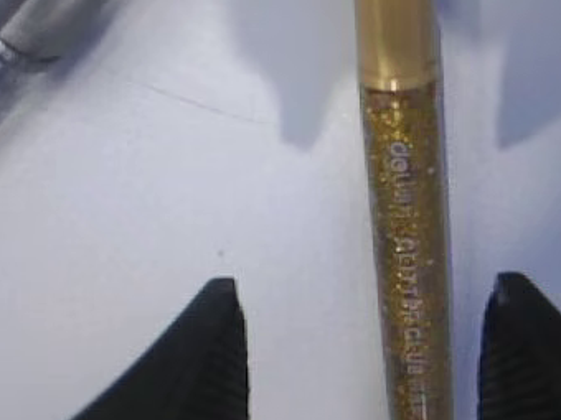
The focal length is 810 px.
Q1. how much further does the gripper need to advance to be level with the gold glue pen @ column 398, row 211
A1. That'd be 28 millimetres.

